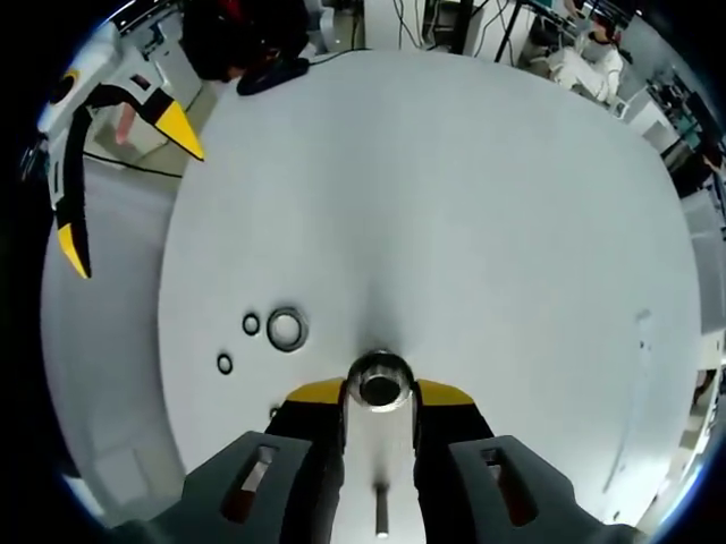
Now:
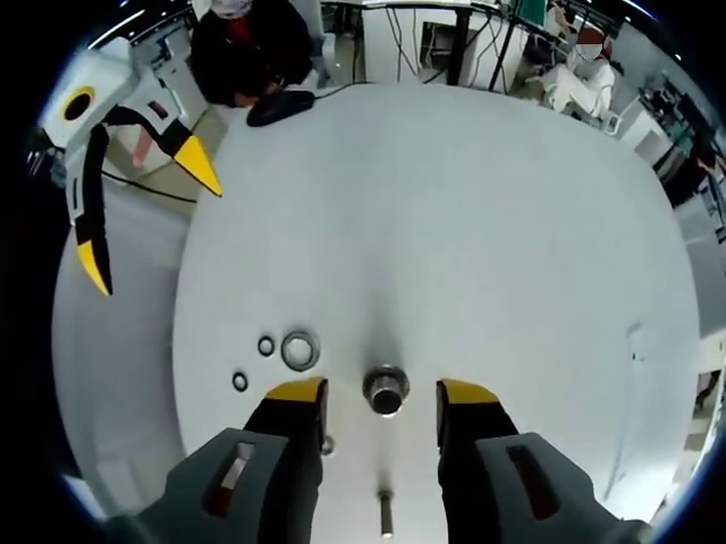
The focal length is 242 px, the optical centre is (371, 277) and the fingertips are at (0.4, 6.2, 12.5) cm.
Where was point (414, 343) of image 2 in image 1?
[411, 328]
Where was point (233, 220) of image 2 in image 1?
[218, 192]
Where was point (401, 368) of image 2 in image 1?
[398, 355]
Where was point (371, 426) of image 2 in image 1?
[364, 417]
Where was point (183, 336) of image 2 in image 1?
[168, 315]
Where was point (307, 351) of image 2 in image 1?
[295, 329]
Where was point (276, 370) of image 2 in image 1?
[262, 350]
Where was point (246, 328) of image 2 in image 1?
[231, 305]
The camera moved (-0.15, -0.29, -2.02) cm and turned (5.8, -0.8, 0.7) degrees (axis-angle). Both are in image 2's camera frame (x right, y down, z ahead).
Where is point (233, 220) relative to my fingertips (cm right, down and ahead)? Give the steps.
Match in image 1: (218, 192)
Lens distortion: too large to triangulate
Depth ≈ 23.5 cm
Right of the camera ≈ -15.6 cm
Down from the camera ≈ -6.4 cm
Offset = (right, down, depth) - fingertips = (-15.6, -6.4, 23.5) - (0.4, 6.2, 12.5) = (-16.0, -12.6, 11.0) cm
Between the fingers? no
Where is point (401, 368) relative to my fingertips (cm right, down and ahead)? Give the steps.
Match in image 1: (398, 355)
Lens distortion: too large to triangulate
Depth ≈ 18.3 cm
Right of the camera ≈ 2.4 cm
Down from the camera ≈ 7.3 cm
Offset = (right, down, depth) - fingertips = (2.4, 7.3, 18.3) - (0.4, 6.2, 12.5) = (2.0, 1.1, 5.8) cm
Between the fingers? no
